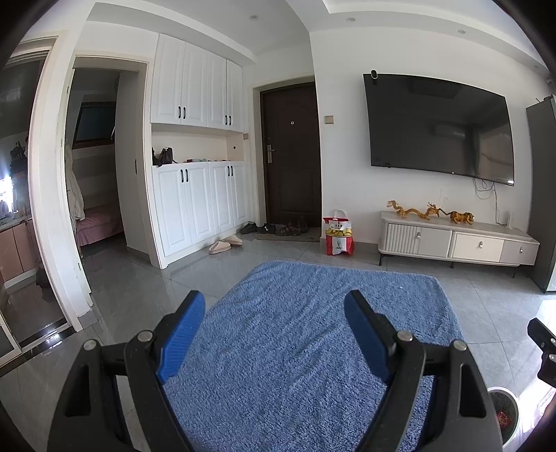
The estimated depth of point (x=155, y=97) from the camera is 4.6 ft.
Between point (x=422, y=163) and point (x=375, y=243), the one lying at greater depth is point (x=375, y=243).
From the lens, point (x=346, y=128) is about 5.6 ft away.
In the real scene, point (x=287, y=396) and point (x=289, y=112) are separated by 9.6 ft, point to point.
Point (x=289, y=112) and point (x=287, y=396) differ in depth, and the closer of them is point (x=287, y=396).
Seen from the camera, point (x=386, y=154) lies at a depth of 5.1 ft.
